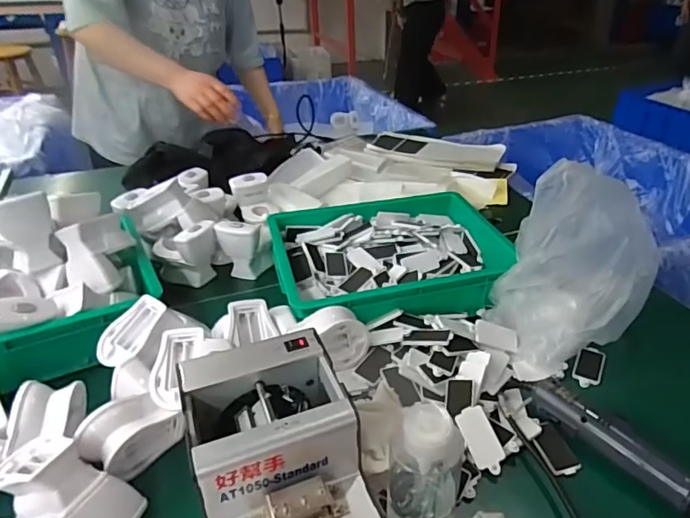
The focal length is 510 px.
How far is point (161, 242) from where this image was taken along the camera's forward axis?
80.8 centimetres

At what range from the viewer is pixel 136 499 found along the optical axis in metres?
0.482

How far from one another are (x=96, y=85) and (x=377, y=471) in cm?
112.0

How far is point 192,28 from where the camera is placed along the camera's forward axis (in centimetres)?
117.6

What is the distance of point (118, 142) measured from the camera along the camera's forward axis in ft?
4.051

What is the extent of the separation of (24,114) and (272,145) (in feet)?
2.678

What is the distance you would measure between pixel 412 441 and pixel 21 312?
0.463 meters

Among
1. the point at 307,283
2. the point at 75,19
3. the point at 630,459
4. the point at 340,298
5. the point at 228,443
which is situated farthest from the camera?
the point at 75,19

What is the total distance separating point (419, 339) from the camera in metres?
0.619

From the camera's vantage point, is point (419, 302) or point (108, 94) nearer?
point (419, 302)

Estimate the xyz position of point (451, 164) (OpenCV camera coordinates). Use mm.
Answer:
(238, -210, 1110)

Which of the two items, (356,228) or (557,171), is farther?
(356,228)

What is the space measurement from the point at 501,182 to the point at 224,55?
76.0 cm

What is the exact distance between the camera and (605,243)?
1.887 ft

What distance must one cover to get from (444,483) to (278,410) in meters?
0.162

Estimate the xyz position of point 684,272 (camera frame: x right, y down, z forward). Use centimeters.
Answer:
(59.4, 2.4, 83.7)

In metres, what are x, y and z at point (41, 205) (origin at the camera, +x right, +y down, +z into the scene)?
(-0.380, -0.067, 0.674)

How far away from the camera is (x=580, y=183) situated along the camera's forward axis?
58.2 cm

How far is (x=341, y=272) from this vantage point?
75.4 centimetres

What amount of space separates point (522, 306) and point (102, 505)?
513 millimetres

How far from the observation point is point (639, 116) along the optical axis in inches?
87.59

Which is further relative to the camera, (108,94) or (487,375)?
(108,94)

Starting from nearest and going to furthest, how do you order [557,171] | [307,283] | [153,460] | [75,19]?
1. [153,460]
2. [557,171]
3. [307,283]
4. [75,19]
